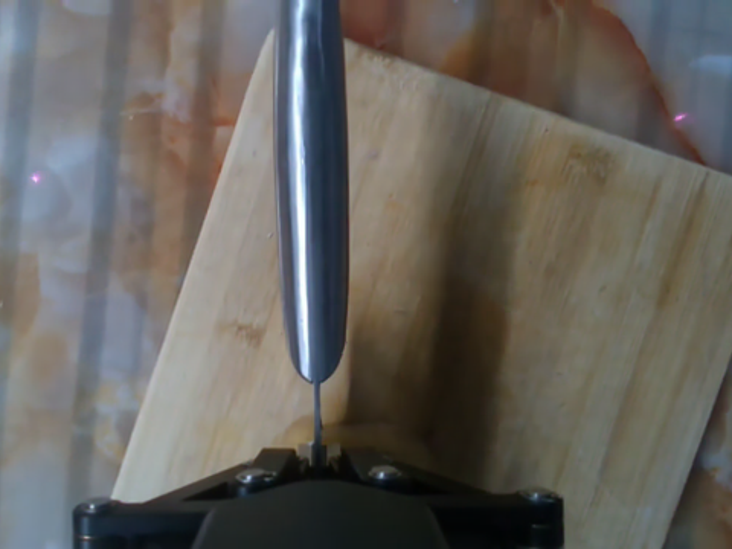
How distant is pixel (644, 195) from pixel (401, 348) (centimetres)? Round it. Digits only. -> 12
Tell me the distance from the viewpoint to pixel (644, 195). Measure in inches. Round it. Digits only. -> 12
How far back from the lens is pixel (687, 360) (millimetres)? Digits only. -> 311
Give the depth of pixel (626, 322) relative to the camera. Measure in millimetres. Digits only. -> 307
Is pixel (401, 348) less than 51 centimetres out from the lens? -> yes
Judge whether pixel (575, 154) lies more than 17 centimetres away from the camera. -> yes
